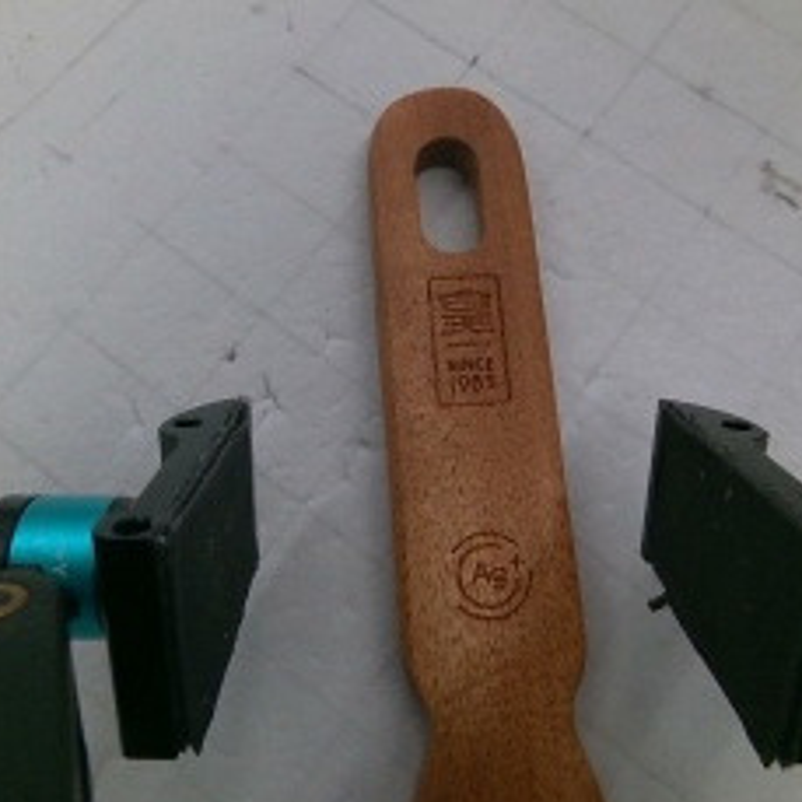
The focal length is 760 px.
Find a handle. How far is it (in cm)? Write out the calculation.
Location: (485, 544)
Edge pixels: (391, 471), (559, 460)
Size in pixels = sqrt((559 - 391)^2 + (471 - 460)^2) = 168 px
Real size ≈ 2.4 cm
Depth = focal length * real size / size in pixels = 760 * 2.4 / 168 = 10.9 cm
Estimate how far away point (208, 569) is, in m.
0.077
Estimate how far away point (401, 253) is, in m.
0.116
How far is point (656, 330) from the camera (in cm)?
12.1
